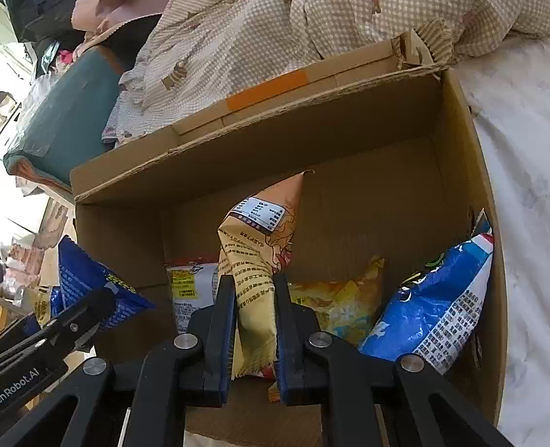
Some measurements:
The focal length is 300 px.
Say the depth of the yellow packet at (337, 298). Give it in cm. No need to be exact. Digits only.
18
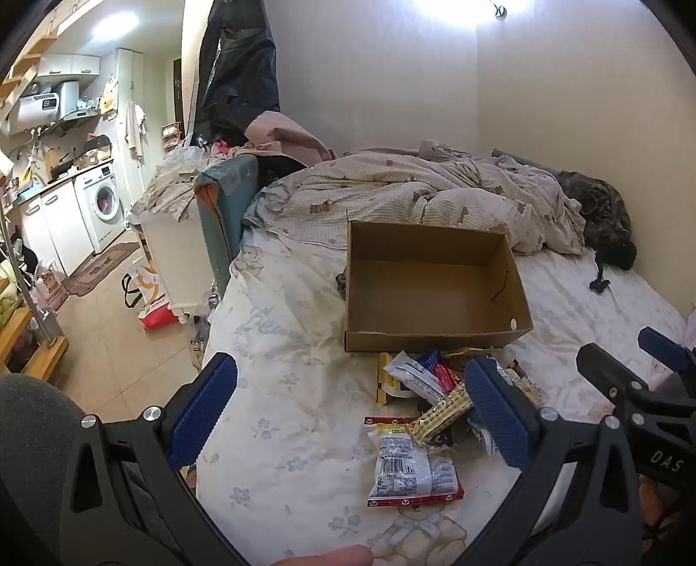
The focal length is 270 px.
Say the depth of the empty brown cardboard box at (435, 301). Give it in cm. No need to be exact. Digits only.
46
